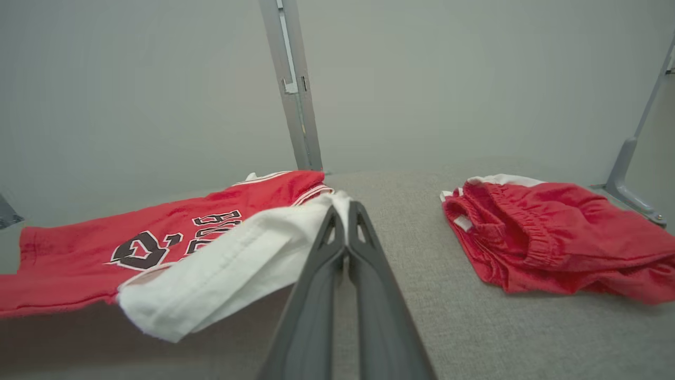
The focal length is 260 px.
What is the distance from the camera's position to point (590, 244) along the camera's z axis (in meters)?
0.19

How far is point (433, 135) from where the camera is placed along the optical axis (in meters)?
0.74

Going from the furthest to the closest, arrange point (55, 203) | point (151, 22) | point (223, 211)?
point (55, 203), point (151, 22), point (223, 211)

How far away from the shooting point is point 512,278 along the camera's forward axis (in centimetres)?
21.4

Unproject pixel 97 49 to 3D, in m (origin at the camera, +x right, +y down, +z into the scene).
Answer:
(-0.584, -0.341, 0.614)

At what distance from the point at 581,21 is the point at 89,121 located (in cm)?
130.4

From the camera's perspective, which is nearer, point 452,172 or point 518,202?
point 518,202

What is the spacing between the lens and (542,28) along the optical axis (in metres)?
0.62

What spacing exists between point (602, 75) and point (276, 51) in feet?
2.85

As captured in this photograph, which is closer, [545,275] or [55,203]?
[545,275]

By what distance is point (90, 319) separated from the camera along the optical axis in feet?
0.80

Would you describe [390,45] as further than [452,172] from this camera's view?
Yes

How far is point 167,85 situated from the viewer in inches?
26.13

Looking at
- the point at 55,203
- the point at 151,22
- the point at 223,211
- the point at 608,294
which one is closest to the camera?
the point at 608,294

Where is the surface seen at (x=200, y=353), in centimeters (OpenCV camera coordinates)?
(-10.9, 13.3, 20.6)

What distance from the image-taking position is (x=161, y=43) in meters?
0.62

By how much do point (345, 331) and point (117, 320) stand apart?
0.717ft

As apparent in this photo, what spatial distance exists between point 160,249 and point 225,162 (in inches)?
20.25

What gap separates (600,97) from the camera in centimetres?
69.4

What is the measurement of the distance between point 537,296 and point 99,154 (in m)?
1.02

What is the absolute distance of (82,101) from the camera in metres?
0.67

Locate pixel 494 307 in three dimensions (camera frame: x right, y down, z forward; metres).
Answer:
(0.133, 0.099, 0.213)

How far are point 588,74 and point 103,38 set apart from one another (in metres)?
1.24
